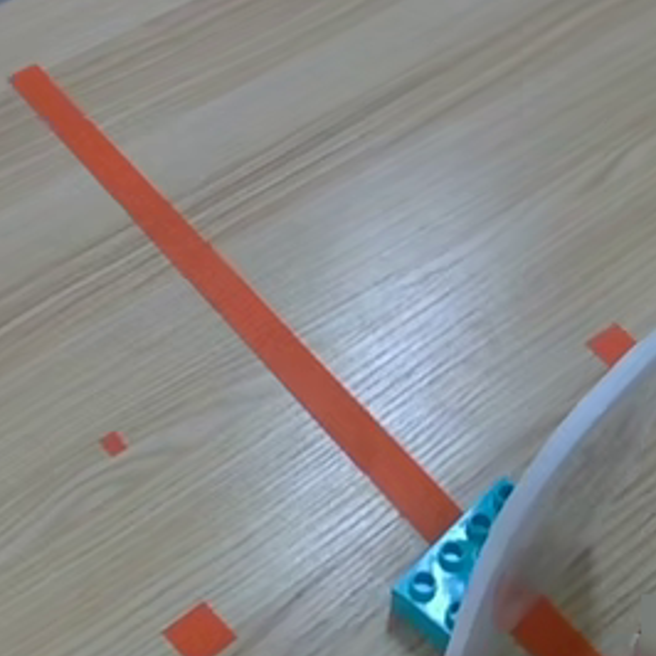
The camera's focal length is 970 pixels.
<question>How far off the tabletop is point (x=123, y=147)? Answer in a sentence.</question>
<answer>It's 0.0cm up.</answer>
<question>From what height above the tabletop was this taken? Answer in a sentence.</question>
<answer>It's 34.4cm up.</answer>
